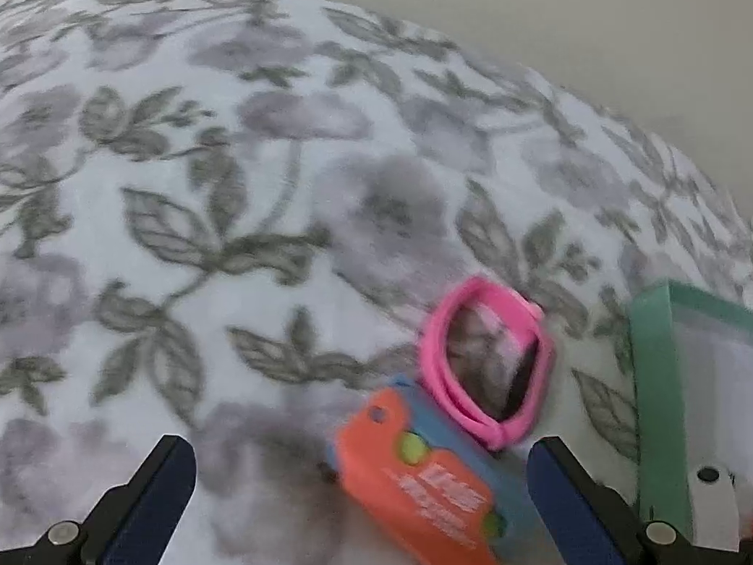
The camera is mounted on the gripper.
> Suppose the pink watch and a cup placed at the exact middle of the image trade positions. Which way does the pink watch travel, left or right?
left
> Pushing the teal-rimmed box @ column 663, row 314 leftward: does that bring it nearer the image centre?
yes
